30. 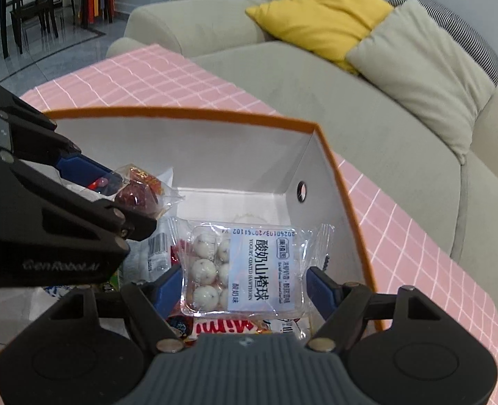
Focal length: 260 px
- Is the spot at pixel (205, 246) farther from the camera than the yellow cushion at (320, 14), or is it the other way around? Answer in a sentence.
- I think the yellow cushion at (320, 14).
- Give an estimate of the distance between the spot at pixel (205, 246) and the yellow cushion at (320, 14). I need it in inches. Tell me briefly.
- About 32.5 inches.
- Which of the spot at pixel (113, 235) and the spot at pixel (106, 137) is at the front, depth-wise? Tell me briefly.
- Should be the spot at pixel (113, 235).
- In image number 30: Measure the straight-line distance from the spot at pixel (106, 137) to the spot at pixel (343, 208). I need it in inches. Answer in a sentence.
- They're about 8.9 inches apart.
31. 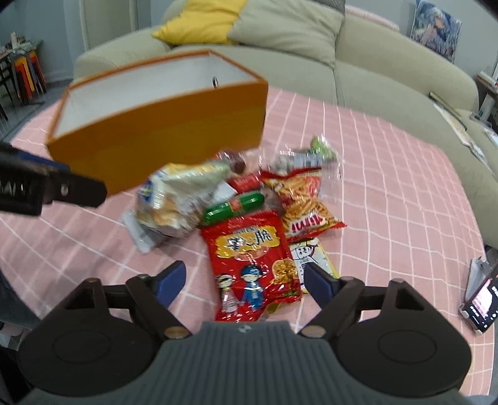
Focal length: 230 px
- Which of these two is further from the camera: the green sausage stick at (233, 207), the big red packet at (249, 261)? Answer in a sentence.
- The more distant is the green sausage stick.
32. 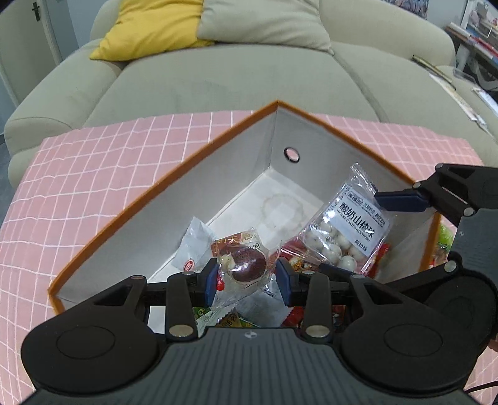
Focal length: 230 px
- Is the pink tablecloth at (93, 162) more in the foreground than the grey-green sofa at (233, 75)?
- yes
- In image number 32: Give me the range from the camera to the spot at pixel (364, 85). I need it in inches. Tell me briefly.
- Depth: 20.8 inches.
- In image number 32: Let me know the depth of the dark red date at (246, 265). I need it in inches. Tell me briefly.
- Estimated at 5.8 inches.
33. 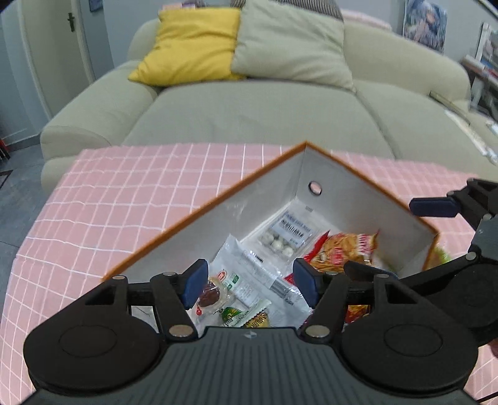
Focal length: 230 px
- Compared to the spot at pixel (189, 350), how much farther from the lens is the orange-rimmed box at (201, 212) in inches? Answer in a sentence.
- That's about 6.7 inches.
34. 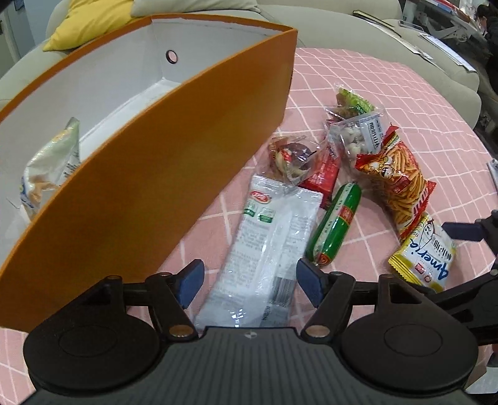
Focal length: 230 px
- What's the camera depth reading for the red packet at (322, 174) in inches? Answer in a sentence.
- I'd say 8.1 inches.
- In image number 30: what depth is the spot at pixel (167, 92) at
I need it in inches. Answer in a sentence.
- It's about 16.5 inches away.
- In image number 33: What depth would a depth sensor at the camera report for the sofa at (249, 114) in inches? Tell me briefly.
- Maybe 22.0 inches.
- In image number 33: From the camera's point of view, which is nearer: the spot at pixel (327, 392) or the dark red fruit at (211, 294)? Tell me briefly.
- Looks like the spot at pixel (327, 392).
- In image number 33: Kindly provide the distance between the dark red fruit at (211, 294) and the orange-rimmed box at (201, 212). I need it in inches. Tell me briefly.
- About 4.1 inches.
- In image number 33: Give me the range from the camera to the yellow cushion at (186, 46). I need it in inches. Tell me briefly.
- About 26.2 inches from the camera.
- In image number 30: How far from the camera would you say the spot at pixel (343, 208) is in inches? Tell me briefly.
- 7.6 inches.
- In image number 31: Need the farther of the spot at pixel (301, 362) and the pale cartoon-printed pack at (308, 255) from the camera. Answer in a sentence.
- The pale cartoon-printed pack at (308, 255), it's more distant.
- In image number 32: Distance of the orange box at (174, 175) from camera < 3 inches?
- no
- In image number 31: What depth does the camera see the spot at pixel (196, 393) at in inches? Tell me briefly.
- Looks like 1.4 inches.
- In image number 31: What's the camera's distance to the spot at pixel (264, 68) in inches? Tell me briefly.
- Somewhere near 25.2 inches.
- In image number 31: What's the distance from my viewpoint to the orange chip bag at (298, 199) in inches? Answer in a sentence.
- The camera is 9.7 inches from the orange chip bag at (298, 199).
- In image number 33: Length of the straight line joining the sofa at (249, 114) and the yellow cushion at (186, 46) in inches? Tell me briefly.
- Looks like 16.7 inches.
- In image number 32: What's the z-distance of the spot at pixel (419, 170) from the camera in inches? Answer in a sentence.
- I'd say 13.9 inches.
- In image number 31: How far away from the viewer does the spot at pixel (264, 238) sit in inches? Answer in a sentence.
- The camera is 9.2 inches from the spot at pixel (264, 238).
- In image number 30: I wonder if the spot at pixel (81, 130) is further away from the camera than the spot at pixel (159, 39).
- no
